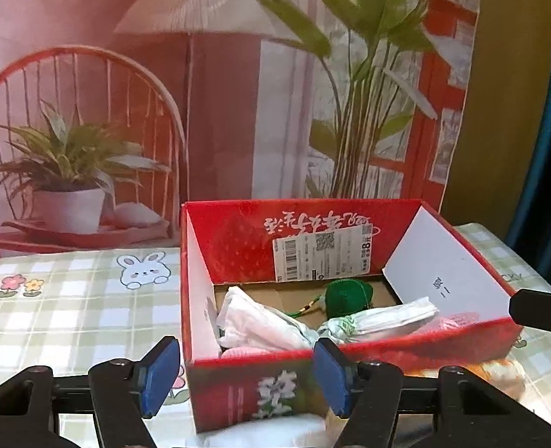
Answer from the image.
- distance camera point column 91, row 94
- 50.9 centimeters.
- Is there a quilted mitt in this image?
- Nope.
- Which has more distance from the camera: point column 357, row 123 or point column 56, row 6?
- Point column 357, row 123.
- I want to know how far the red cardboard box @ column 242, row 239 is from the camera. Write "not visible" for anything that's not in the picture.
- 42.5 centimeters.
